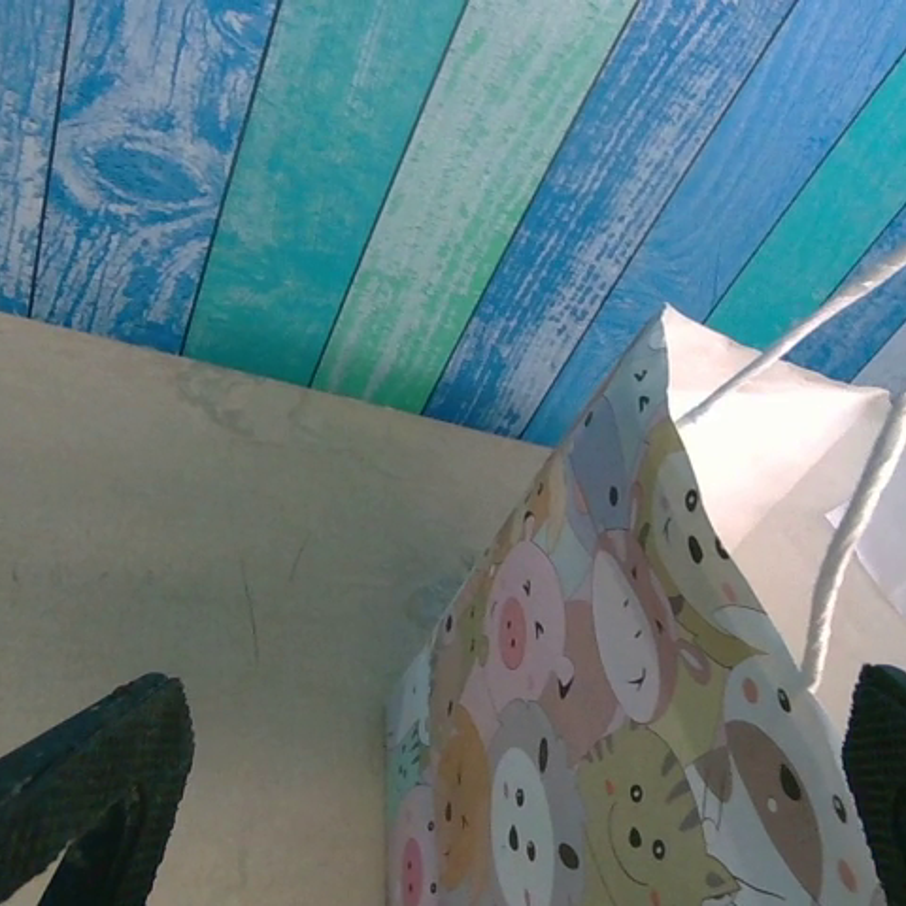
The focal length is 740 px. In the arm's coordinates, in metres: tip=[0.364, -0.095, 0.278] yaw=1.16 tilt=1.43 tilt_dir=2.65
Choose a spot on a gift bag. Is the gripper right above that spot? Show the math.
Gift bag: at (616, 737)
Where the gripper would land: below the picture
Offset right in the picture ~ 0.067 m
Offset up in the picture ~ 0.055 m
Picture right, in the arm's axes = (cos(yaw), sin(yaw)) = (cos(1.16), sin(1.16)) = (0.399, 0.917)
Picture up, in the arm's axes = (-sin(yaw), cos(yaw)) = (-0.917, 0.399)
Move = offset right * picture right + offset up * picture up = 0.067 * (0.399, 0.917) + 0.055 * (-0.917, 0.399) = (-0.024, 0.083) m
Goal = tip + move = (0.364, -0.095) + (-0.024, 0.083) = (0.340, -0.012) m
Distance to move = sqrt((-0.024)**2 + 0.083**2) = 0.086 m
Lined up (within 0.02 m)? 0.086 >= 0.02, so no
